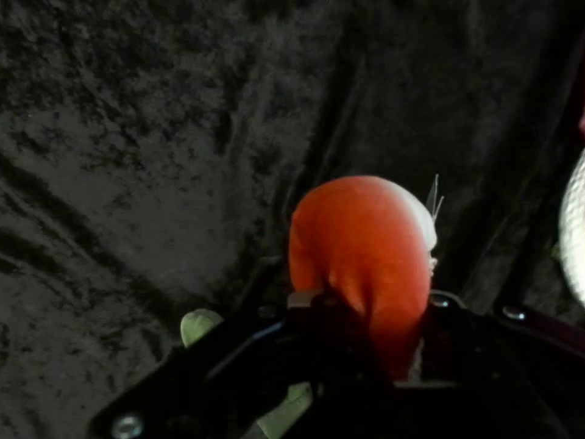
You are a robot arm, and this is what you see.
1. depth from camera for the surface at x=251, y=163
~0.258m.
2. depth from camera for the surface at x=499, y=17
~0.235m.
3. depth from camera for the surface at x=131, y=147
~0.256m.
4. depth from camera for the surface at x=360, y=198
~0.146m.
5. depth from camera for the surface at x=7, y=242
~0.272m.
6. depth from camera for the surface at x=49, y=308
~0.283m.
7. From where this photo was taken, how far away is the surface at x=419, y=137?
~0.251m.
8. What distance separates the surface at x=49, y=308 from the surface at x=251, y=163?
~0.163m.
